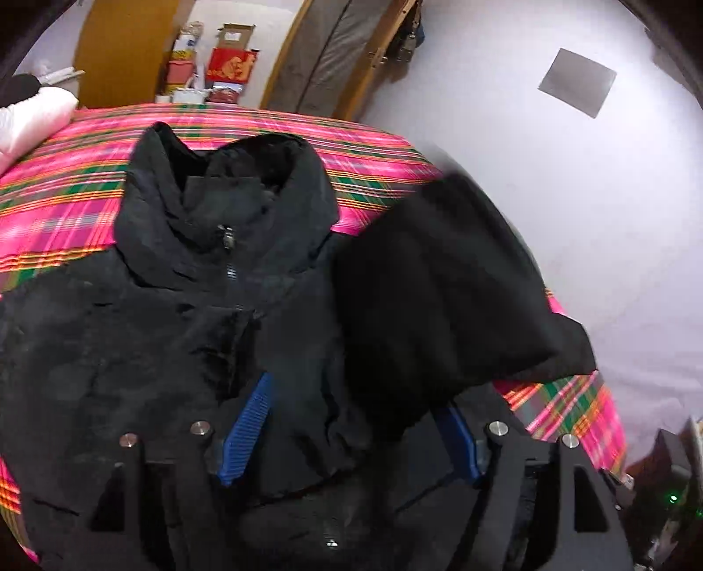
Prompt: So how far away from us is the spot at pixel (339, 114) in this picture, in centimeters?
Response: 206.3 centimeters

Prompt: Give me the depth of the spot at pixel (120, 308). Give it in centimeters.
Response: 15.0 centimeters

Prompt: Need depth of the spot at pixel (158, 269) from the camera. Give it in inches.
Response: 7.2 inches

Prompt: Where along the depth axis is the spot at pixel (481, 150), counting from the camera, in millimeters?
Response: 1187 millimeters

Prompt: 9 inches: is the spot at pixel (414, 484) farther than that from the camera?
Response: no

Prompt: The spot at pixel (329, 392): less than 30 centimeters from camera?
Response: yes

